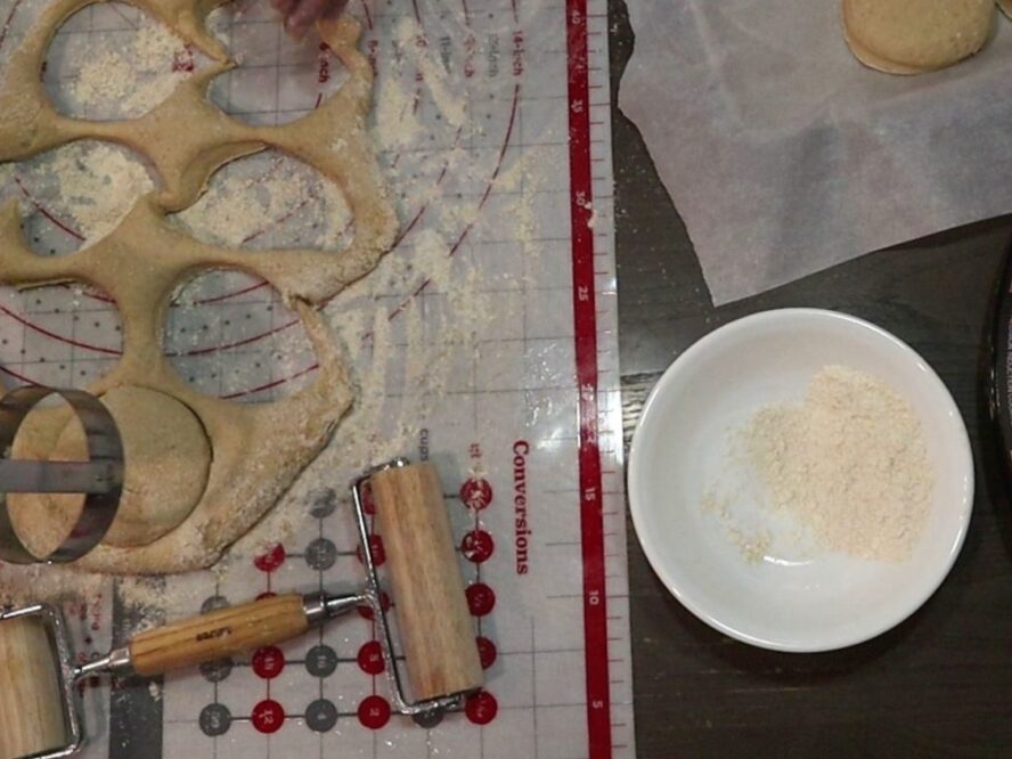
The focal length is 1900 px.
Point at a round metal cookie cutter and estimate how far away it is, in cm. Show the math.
Pixel: (94, 502)
Endpoints: (31, 563), (64, 390)
Size in the image = √((64 − 31)² + (563 − 390)²) = 176 px
True size ≈ 7.5 cm
Depth = focal length × true size ÷ size in the image = 1900 × 7.5 ÷ 176 = 81.0 cm
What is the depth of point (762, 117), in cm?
93.0
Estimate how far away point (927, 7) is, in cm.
91.6
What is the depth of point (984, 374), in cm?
91.0
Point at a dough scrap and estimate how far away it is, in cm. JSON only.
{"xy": [166, 266], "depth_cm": 94.6}
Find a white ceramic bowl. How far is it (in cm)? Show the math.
Pixel: (702, 464)
Endpoints: (727, 326), (845, 645)
Size in the image = √((845 − 727)² + (645 − 326)²) = 340 px
True size ≈ 15.9 cm
Depth = focal length × true size ÷ size in the image = 1900 × 15.9 ÷ 340 = 88.9 cm
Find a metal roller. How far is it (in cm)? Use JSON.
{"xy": [229, 630], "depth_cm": 88.1}
